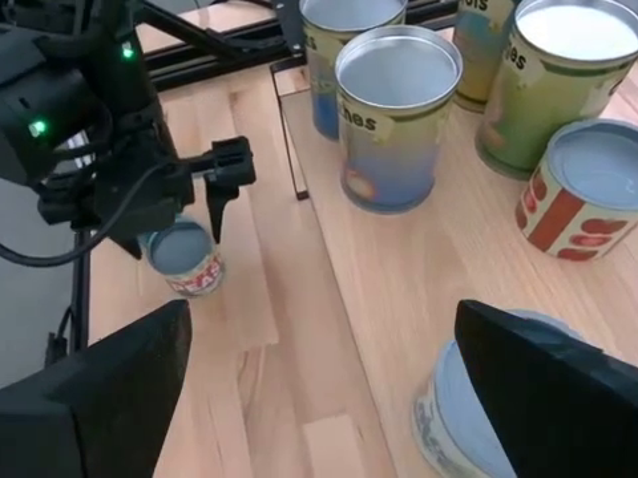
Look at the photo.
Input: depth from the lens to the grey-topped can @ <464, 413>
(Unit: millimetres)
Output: 165 millimetres
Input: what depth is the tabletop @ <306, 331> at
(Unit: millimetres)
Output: 416 millimetres
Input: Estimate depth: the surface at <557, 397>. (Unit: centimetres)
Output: 8 centimetres
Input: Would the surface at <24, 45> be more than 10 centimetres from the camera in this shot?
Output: yes
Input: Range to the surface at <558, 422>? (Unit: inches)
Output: 3 inches
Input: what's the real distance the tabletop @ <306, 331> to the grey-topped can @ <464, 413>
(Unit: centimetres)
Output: 26 centimetres
